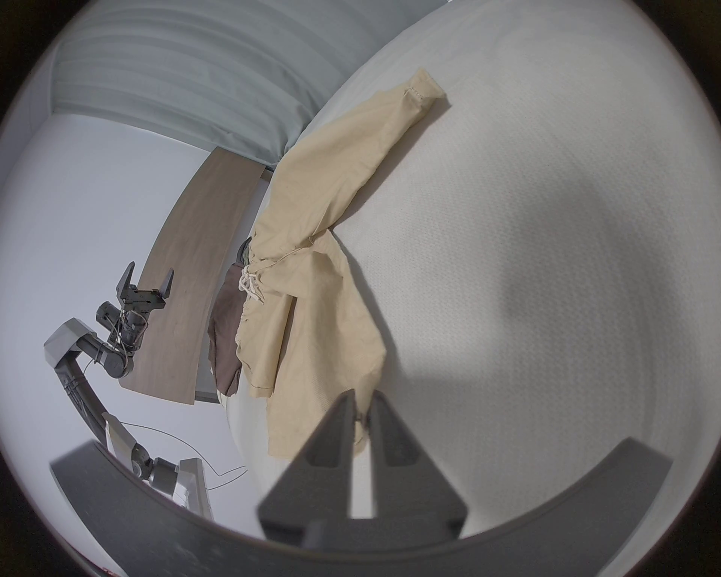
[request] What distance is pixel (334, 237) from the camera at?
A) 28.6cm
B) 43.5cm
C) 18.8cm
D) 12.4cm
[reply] C)
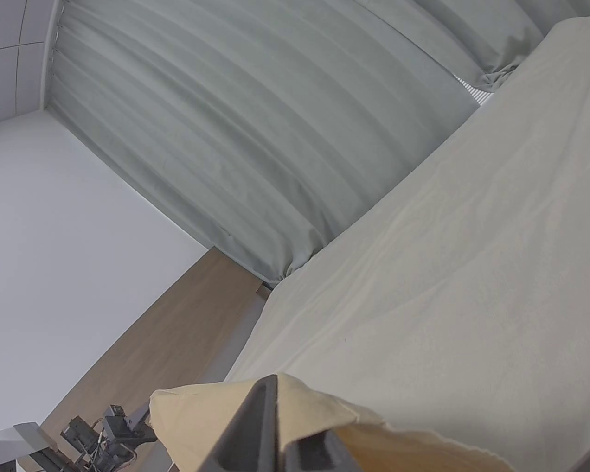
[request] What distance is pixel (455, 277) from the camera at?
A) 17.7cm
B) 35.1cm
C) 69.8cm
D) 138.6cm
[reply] B)
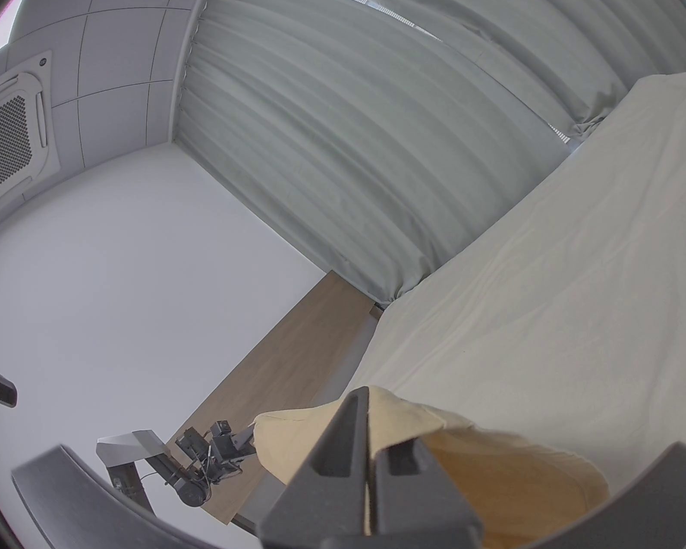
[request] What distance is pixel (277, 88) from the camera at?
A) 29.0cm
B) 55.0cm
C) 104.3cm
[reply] C)
